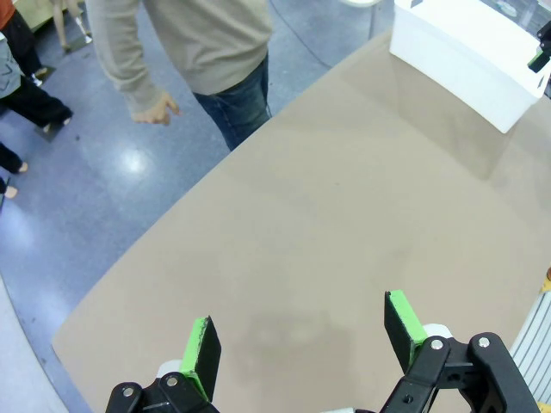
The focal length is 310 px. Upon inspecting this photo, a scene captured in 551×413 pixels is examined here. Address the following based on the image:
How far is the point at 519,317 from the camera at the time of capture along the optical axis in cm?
40.8

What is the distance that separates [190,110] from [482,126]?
5.040ft

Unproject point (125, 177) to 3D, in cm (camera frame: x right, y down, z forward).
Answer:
(-84.3, -24.9, 152.2)

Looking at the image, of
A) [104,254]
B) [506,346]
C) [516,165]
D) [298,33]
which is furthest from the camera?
[298,33]

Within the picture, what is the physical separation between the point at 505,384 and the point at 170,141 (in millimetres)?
1742

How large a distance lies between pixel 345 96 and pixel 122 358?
62.9 cm

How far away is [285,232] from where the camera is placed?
19.15 inches

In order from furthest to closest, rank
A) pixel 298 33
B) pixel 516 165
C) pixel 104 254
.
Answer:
pixel 298 33 > pixel 104 254 > pixel 516 165

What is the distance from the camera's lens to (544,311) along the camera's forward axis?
15.91 inches

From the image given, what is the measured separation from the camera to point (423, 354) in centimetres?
8.3

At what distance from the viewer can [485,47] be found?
0.54m

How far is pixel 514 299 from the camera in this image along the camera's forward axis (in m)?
0.42

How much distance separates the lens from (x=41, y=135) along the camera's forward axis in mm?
1699

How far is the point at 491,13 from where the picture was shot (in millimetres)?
560

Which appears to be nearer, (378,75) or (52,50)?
(378,75)

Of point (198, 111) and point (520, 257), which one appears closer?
point (520, 257)

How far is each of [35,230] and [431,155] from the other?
1963 mm

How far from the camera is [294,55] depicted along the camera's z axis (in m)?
1.78

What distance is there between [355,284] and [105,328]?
412 mm

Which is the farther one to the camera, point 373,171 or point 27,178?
point 27,178

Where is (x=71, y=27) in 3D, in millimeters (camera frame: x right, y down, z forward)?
(-2222, -2076, 2276)

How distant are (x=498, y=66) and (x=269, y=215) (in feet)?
1.70

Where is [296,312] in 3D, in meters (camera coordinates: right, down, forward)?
(0.022, 0.130, 0.442)
